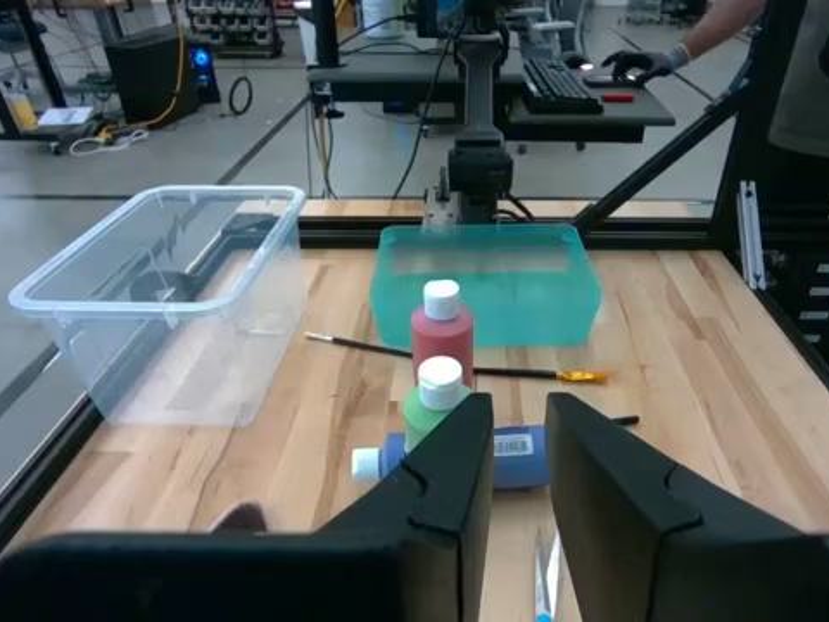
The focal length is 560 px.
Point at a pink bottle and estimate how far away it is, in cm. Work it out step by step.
Position in the image: (441, 317)
Edges: (411, 335), (472, 333)
Apparent size = √((472 - 411)² + (335 - 333)²) = 61 px
True size ≈ 4.6 cm
Distance from the camera = focal length · true size / apparent size = 560 · 4.6 / 61 = 42.2 cm
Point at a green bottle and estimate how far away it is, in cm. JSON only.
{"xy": [441, 389], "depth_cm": 33.4}
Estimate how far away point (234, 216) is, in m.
0.657
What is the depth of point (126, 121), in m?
4.222
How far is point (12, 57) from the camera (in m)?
4.109
